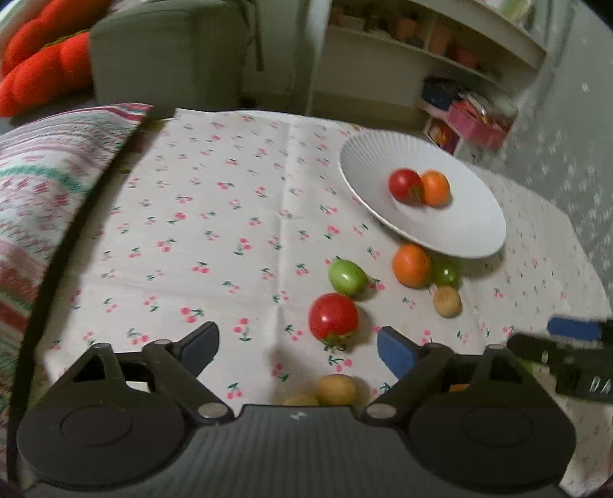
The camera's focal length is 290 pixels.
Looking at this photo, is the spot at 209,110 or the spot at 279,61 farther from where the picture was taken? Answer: The spot at 279,61.
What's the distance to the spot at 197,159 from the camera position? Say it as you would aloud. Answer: Thirteen inches.
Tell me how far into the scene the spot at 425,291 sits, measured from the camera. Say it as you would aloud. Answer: Ten inches.
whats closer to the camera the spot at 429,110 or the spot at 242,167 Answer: The spot at 242,167.
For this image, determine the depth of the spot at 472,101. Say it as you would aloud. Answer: Thirty-six inches.
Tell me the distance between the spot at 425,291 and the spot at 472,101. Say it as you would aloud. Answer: Forty-six inches.
